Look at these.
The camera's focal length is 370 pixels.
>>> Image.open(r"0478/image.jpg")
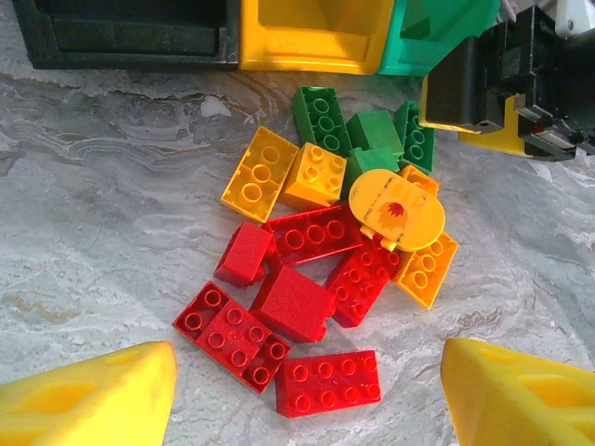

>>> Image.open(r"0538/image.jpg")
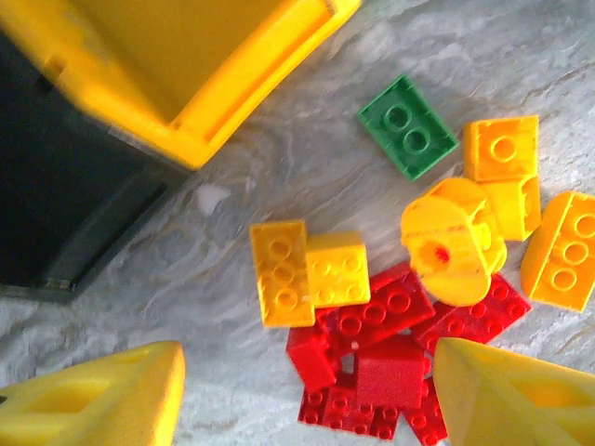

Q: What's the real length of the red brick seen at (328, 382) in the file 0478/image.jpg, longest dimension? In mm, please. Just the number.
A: 65
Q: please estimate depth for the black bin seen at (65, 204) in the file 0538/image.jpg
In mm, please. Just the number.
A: 237
